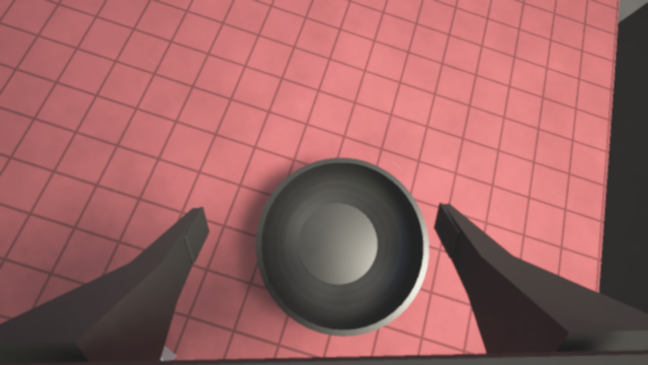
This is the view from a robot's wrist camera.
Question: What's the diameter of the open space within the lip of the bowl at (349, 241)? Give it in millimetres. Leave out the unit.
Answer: 120

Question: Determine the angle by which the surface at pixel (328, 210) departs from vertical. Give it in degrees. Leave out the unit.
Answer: 89

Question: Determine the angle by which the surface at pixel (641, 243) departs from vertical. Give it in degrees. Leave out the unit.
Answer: 0

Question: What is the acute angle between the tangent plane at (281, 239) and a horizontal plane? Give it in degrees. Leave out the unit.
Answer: 35

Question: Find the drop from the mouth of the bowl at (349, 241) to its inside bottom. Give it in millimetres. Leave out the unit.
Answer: 32

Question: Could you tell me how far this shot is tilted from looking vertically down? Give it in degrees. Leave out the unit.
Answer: 14

